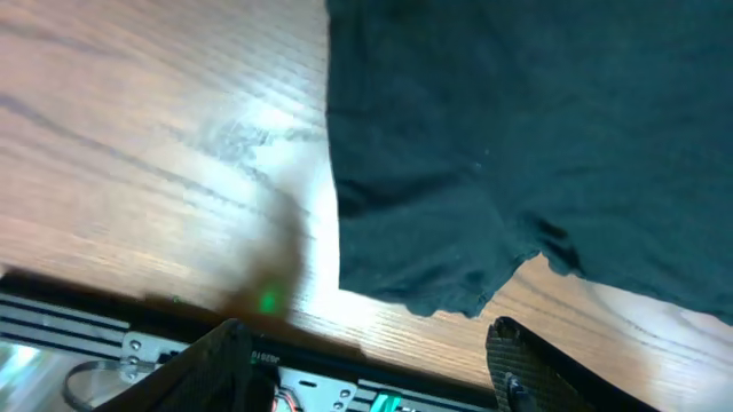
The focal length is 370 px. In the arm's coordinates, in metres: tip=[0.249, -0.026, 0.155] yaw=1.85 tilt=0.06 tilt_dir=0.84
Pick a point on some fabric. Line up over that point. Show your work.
Fabric: at (530, 119)
Spot straight below the gripper: (360, 134)
Error right in the image ≈ 0.109 m
Error up in the image ≈ 0.010 m
Image right, in the arm's axes = (cos(yaw), sin(yaw)) = (cos(1.85), sin(1.85)) = (-0.276, 0.961)
Image up, in the arm's axes = (-sin(yaw), cos(yaw)) = (-0.961, -0.276)
Move = error right × image right + error up × image up = 0.109 × (-0.276, 0.961) + 0.010 × (-0.961, -0.276) = (-0.040, 0.102) m
Goal = tip + move = (0.249, -0.026) + (-0.040, 0.102) = (0.209, 0.076) m
Distance to move = √((-0.040)² + 0.102²) = 0.110 m
Lined up to begin with (within 0.02 m)? 0.110 ≥ 0.02, so no
